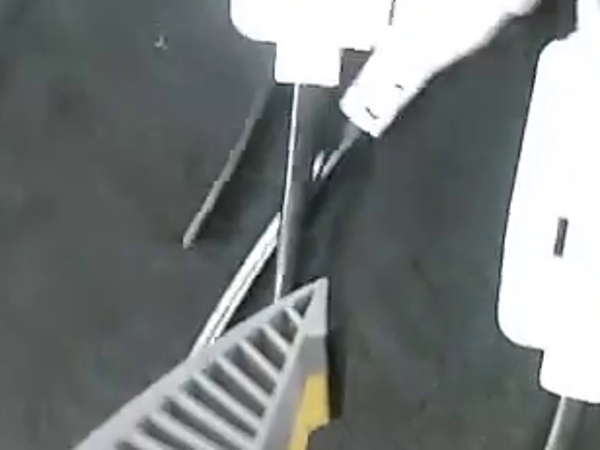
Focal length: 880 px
Q1. Range to the surface at column 65, row 419? Roughly is fine. Tell me briefly.
A1. About 20 cm.

Q2. What distance is the loose two-prong plug at column 450, row 6 from the camera at? Roughly is fine. Tell me briefly.
A2. Looks like 16 cm.

Q3. Is the surface at column 123, row 386 in excess of 34 cm from the lens? Answer yes or no.
A3. No.

